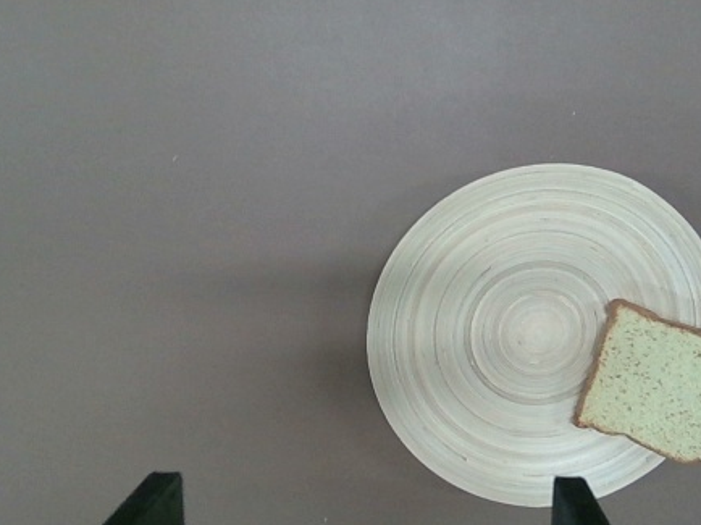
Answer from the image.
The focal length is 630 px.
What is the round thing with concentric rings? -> It is a pale plate or round placemat.
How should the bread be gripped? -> Grip it gently by its crust edges so the soft slice isn't squashed or torn.
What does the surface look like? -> It is a plain, smooth grey surface.
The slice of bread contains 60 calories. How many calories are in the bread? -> 60 calories
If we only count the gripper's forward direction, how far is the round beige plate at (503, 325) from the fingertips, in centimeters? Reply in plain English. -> 37.6 centimetres from the fingertips.
